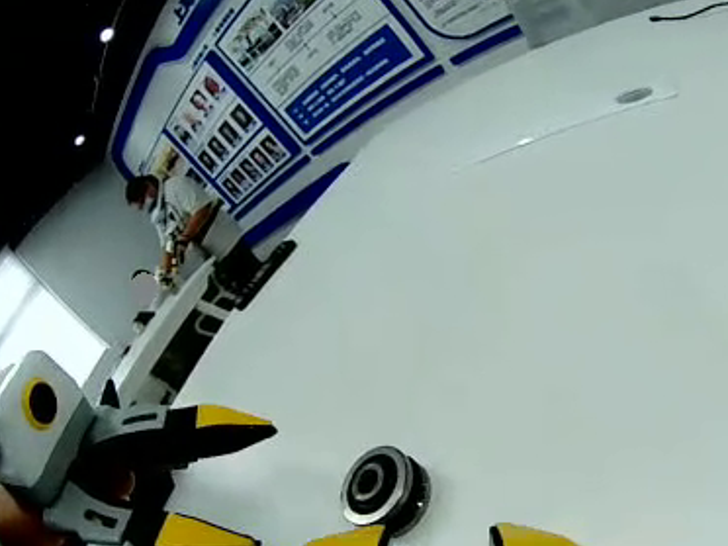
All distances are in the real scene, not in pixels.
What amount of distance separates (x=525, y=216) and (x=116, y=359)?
4.493 meters

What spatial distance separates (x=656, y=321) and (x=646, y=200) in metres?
0.101

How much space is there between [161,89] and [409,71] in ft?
7.132

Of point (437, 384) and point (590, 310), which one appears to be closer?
point (590, 310)

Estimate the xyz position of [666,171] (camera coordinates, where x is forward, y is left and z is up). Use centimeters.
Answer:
(21.5, -19.3, 7.6)

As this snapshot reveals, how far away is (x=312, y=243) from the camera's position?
67.2 centimetres

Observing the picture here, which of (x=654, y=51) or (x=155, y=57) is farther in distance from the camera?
(x=155, y=57)

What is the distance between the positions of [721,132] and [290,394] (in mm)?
399

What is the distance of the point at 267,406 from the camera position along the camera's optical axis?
0.353 meters

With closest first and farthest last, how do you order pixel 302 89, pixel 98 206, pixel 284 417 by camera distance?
1. pixel 284 417
2. pixel 302 89
3. pixel 98 206

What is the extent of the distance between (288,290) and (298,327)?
0.139m

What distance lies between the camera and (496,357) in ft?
0.673

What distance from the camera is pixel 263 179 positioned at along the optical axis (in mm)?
3288

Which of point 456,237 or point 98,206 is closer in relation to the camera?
point 456,237

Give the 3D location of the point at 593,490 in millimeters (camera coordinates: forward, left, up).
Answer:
(116, -80, -77)

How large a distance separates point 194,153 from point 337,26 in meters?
1.862

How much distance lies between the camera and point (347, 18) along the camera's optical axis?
205.1 cm

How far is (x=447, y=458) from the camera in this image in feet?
0.580

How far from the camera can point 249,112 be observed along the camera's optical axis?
2.829m

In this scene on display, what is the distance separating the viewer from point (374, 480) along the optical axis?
0.172m

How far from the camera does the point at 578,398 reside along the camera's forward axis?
0.496ft

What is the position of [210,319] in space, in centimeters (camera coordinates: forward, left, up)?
(217.0, 85.3, -23.2)

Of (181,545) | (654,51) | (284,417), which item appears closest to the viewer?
(181,545)
